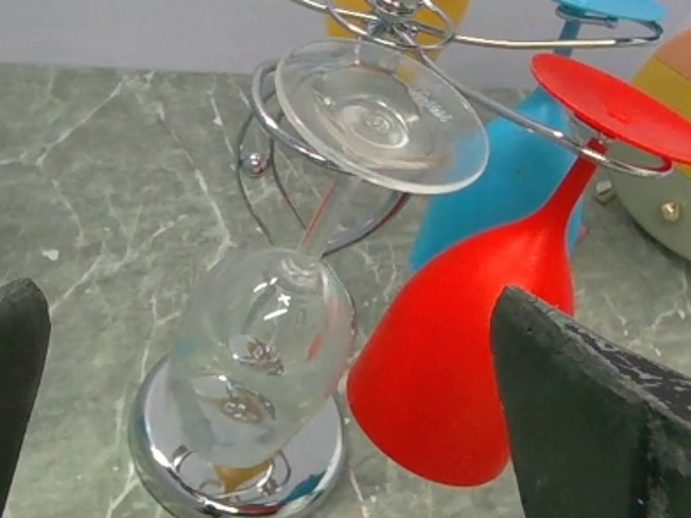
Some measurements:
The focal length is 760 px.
Determine the distance from the point at (621, 481) to the point at (244, 217). Measure in mm.
605mm

the camera and the point at (244, 217) less than 490mm apart? Answer yes or no.
No

Which lies at a shorter distance from the camera: the point at (621, 481) or the point at (4, 196)?
The point at (621, 481)

Identify whichever of the point at (413, 344) and the point at (677, 441) lies farther from the camera.
The point at (413, 344)

Let me know whether the point at (87, 312) is farther from the camera than 400mm. Answer yes or no.
Yes

Give me the depth of the point at (533, 384). Measure in mm.
125mm

Roughly how far is the point at (87, 312) from the point at (413, 344) in the actual scene? Measure in mm.
324mm

